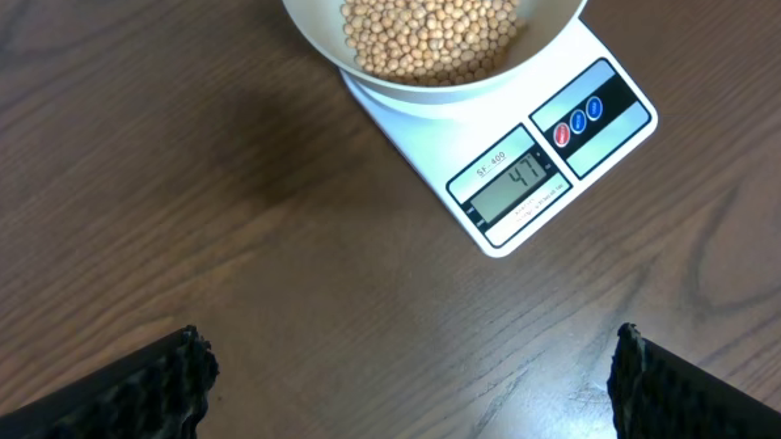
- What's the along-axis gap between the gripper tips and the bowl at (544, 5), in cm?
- 20.0 centimetres
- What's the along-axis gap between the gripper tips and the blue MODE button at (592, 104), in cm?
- 22.0 centimetres
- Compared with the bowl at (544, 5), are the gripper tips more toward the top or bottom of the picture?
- Bottom
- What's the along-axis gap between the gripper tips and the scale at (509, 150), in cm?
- 20.3 centimetres
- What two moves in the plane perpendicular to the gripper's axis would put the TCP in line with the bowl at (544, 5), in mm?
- 75 millimetres to the right, 69 millimetres up
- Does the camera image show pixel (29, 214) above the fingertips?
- Yes
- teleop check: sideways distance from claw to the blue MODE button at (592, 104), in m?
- 0.121 metres to the right
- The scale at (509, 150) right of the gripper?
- Yes
